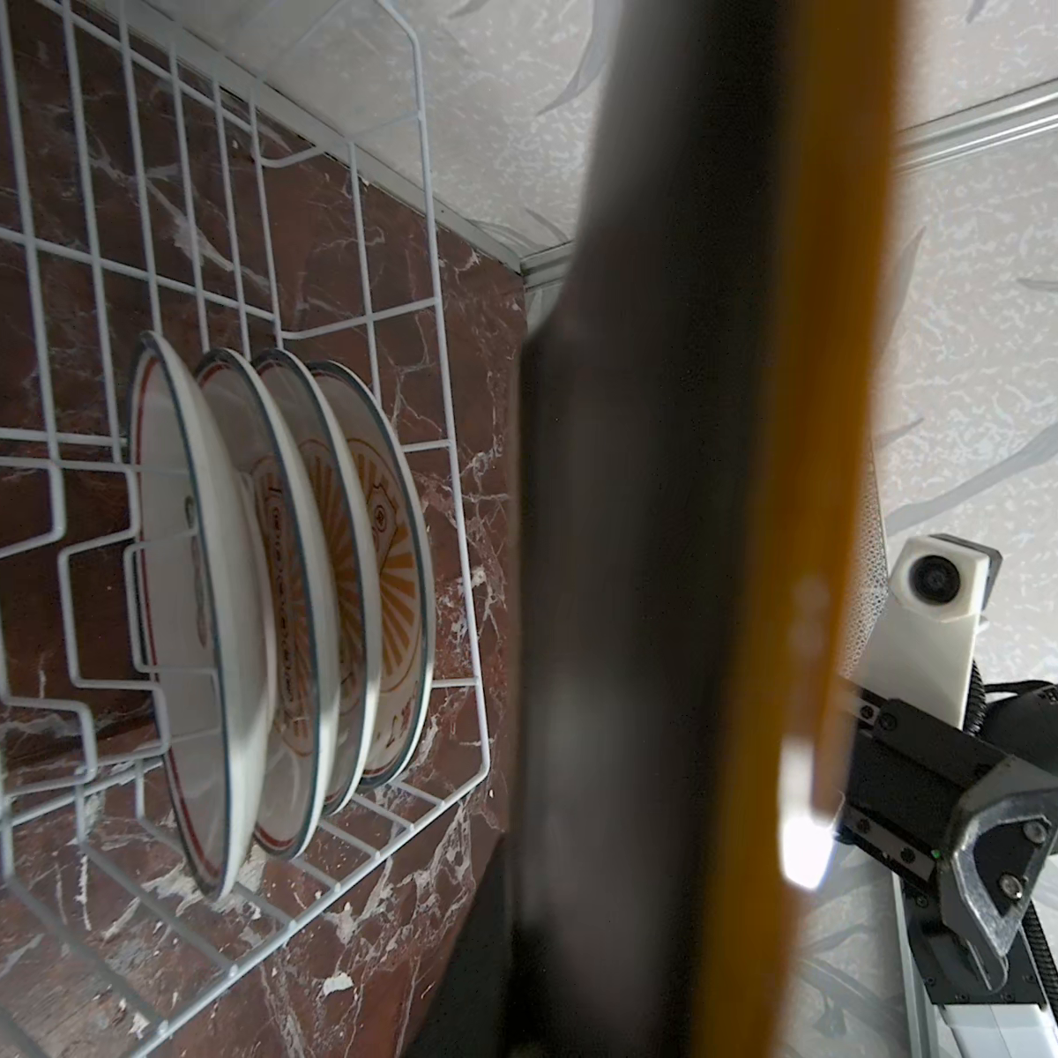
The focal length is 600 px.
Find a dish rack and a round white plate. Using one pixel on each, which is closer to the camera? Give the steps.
Dish rack: at (69, 809), depth ≈ 27.2 cm
Round white plate: at (221, 570), depth ≈ 16.3 cm
Compare the depths: 16.3 < 27.2
Closer to the camera: round white plate
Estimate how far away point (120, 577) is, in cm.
30.0
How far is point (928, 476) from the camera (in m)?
0.660
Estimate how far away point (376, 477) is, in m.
0.230
